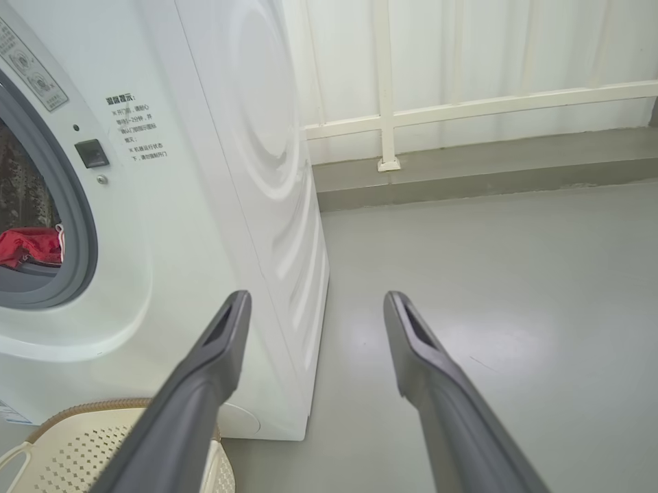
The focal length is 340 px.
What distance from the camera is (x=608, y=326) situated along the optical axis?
0.633 meters

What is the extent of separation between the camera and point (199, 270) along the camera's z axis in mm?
316

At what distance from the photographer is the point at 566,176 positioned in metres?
1.067

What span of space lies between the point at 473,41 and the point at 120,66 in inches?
45.86

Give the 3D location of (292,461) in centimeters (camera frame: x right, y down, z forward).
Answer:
(-5.8, 33.9, 50.0)

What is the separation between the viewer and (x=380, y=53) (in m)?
1.085

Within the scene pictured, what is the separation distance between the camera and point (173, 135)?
24.9 centimetres

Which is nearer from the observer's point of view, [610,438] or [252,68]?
[252,68]

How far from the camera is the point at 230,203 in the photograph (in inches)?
12.28

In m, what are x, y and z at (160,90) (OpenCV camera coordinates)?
(-0.117, -0.108, 0.233)

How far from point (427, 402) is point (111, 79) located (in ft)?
0.909

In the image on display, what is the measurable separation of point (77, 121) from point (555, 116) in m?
1.451

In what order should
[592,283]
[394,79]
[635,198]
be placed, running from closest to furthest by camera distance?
[592,283], [635,198], [394,79]

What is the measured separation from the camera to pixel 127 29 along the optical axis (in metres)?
0.213

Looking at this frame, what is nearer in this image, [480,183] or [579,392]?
[579,392]

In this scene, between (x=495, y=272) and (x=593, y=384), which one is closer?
(x=593, y=384)

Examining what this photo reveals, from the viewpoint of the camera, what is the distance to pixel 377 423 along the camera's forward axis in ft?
1.758

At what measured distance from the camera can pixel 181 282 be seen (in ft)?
1.070

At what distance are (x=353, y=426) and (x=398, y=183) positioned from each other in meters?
0.811

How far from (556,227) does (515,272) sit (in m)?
0.235

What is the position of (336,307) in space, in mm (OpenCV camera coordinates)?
(15, 143, 785)

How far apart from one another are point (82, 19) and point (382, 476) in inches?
23.44

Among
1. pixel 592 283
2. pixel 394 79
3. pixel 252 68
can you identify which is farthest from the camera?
pixel 394 79
